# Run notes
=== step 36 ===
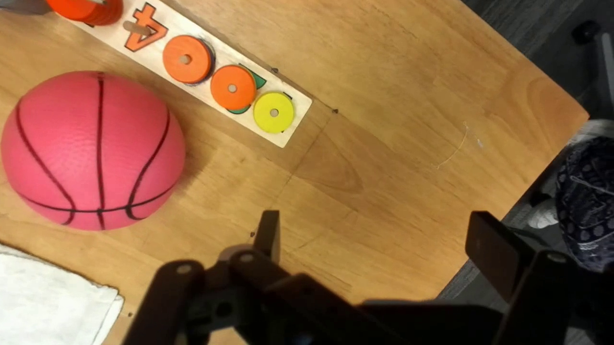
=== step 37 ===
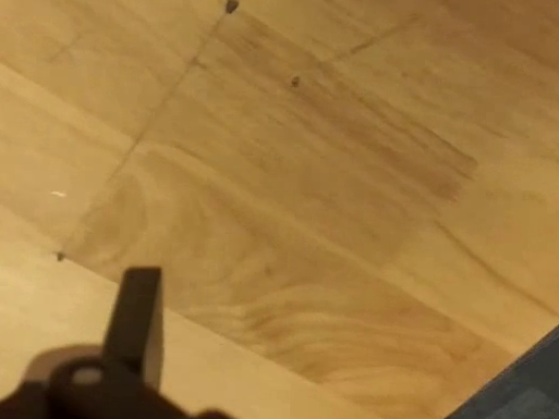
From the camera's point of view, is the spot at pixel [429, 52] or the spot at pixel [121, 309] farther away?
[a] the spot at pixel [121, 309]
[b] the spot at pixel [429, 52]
b
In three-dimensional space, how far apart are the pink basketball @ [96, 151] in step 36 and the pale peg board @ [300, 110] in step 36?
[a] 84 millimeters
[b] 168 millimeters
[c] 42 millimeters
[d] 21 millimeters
b
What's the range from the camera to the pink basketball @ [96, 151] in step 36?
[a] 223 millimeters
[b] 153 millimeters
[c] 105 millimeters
a
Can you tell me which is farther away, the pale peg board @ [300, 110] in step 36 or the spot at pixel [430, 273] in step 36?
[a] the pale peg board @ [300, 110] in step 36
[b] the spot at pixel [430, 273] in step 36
b
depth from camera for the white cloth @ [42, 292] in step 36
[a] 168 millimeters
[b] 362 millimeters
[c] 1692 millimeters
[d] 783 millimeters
b
